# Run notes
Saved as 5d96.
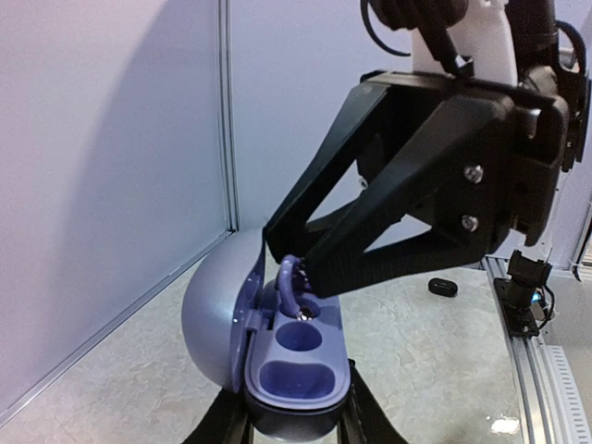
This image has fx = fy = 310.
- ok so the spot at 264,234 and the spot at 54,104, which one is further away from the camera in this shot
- That would be the spot at 54,104.
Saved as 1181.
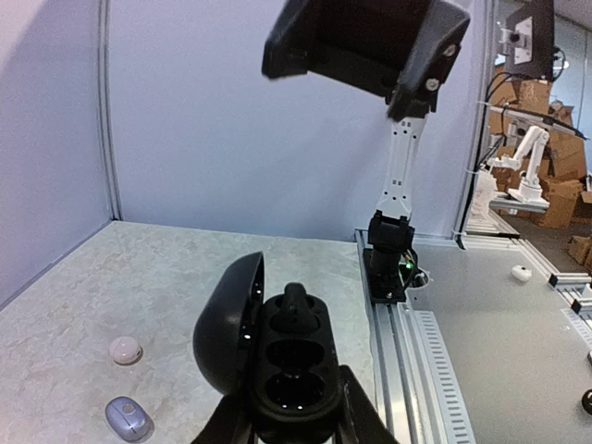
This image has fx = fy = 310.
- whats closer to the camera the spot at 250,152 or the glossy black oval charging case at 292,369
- The glossy black oval charging case at 292,369 is in front.
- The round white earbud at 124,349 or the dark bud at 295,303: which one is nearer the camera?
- Closer: the dark bud
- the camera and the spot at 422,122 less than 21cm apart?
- no
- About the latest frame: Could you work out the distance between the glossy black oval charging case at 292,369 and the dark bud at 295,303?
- About 2.7cm, straight-line.
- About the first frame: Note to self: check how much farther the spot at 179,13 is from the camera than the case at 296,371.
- Around 52.0cm, I think.
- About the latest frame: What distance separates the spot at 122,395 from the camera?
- Somewhere near 33.7cm.
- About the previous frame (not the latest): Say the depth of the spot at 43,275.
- Looks like 39.8cm.
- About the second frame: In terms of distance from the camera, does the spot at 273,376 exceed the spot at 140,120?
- no
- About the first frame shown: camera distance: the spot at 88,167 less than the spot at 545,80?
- no
